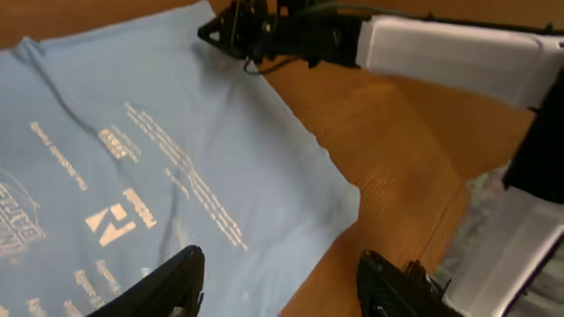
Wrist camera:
**What is the depth value of the spot at x=326, y=20, in centimetres?**
34.0

**What's the spatial distance between the spot at x=265, y=64 and the shirt seen at x=176, y=132, in centimetres?**
25.7

**Compare the depth of the spot at x=265, y=64 and the shirt seen at x=176, y=132; which is closer to the camera?**
shirt seen at x=176, y=132

**Q: distance between the spot at x=364, y=84 and the spot at x=419, y=30, in centimetres?**
48.8

**The spot at x=364, y=84 is it farther from camera than the spot at x=125, y=51? Yes or no?**
Yes

